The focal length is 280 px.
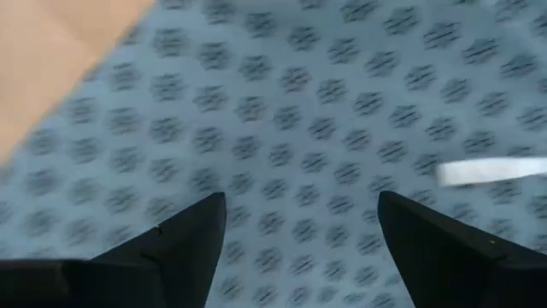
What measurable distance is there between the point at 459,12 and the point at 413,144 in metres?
0.06

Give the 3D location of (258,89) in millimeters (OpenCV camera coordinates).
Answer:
(-7, -30, 123)

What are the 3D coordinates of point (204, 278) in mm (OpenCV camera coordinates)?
(-22, 38, 84)

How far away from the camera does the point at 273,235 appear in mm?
131

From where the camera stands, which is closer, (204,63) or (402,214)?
(402,214)

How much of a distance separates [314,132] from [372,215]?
4.9cm

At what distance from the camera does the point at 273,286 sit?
0.13 m

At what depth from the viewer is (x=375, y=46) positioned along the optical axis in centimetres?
12.2

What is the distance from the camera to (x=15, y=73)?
4.52 inches

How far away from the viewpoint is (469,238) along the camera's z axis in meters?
0.07

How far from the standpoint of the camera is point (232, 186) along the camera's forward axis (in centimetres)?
12.8

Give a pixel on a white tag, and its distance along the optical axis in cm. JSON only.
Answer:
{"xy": [491, 171], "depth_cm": 13.1}

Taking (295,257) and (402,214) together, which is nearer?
(402,214)

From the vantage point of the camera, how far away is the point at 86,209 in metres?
0.13

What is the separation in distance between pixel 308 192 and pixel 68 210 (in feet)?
0.36

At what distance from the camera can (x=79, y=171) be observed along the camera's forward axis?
0.12m

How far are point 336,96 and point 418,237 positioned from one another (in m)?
0.07
